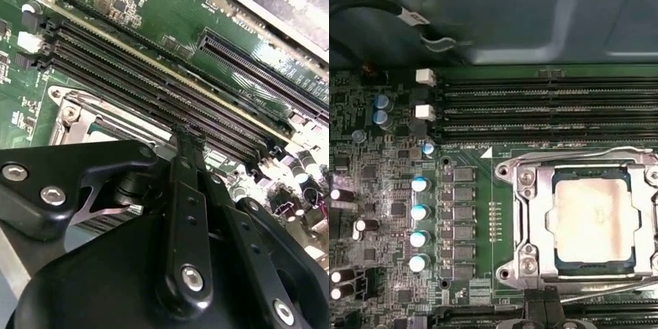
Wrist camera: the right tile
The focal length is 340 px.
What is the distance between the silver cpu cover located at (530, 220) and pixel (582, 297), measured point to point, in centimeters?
Measured point to point, the silver cpu cover located at (530, 220) and pixel (582, 297) are 4.9 cm apart.
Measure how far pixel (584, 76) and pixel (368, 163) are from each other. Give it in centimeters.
A straight line from pixel (584, 76) to pixel (368, 163) would be 13.2 cm long.
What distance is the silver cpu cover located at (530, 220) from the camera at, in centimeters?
From the viewpoint of this photo, the silver cpu cover located at (530, 220) is 17.5 cm away.
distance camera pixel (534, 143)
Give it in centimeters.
From where the picture was taken, pixel (534, 143) is about 18.7 cm away.
